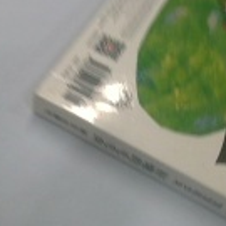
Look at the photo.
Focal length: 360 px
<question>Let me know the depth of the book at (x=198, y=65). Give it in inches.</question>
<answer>8.3in</answer>
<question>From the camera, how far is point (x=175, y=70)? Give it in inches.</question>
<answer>8.1in</answer>
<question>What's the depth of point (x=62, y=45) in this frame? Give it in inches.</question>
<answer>8.6in</answer>
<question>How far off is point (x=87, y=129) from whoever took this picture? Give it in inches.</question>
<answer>7.1in</answer>
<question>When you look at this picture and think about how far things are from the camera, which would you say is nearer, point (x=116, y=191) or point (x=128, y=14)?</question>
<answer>point (x=116, y=191)</answer>
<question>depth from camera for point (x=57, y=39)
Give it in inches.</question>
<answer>8.7in</answer>
